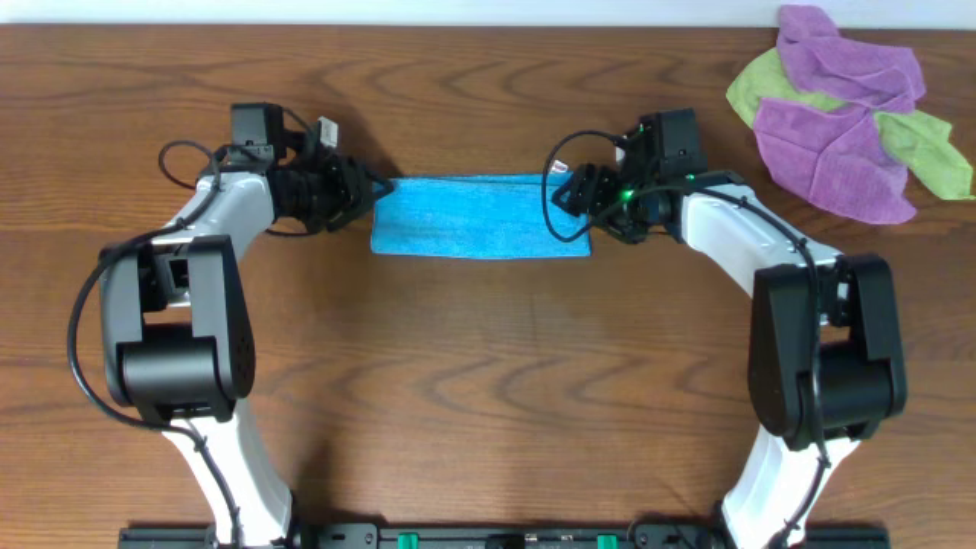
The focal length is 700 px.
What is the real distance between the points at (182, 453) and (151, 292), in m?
0.135
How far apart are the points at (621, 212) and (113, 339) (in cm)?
55.0
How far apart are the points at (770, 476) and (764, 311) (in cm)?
16.8
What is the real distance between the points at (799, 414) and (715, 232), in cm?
19.4
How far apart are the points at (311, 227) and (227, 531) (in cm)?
38.5
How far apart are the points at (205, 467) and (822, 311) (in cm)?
51.0
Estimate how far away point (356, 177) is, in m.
0.855
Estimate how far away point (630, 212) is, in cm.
81.3
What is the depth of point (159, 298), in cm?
54.5
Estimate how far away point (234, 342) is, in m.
0.517
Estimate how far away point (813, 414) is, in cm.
49.3
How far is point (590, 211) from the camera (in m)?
0.830
